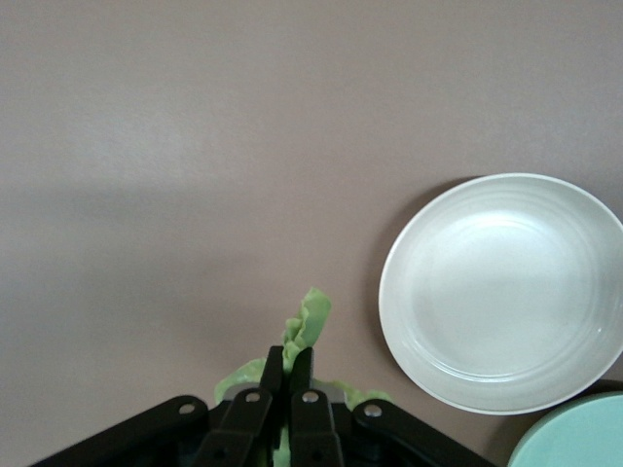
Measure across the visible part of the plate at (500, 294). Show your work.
Actual span ≈ 19.6 cm
Edges: (501, 174), (501, 413)
Apparent span = 413 - 174 = 239 px
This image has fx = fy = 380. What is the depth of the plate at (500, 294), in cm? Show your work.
Distance = focal length * actual span / apparent span = 380 * 19.6 / 239 = 31.2 cm
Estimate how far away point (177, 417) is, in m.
0.105
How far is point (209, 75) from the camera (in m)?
0.303
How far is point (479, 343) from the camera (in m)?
0.319
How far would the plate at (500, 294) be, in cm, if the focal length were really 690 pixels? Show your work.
Distance = focal length * actual span / apparent span = 690 * 19.6 / 239 = 56.6 cm
